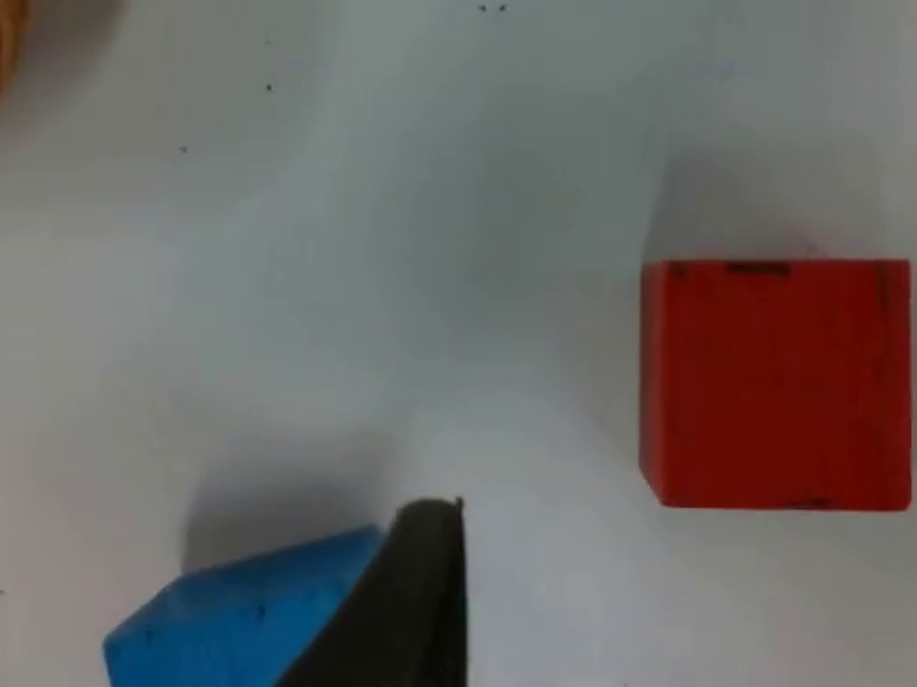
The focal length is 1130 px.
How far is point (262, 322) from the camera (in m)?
0.276
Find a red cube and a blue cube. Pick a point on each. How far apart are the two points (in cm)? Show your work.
Red cube: pixel (779, 385), depth ≈ 22.4 cm
Blue cube: pixel (243, 633), depth ≈ 22.5 cm
Difference across the image ≈ 11.6 cm
Depth difference = 22.5 - 22.4 = 0.1 cm
Straight-line distance = √(difference across the image² + depth difference²) = √(11.6² + 0.1²) = 11.6 cm
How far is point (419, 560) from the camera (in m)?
0.100
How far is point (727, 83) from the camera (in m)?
0.275
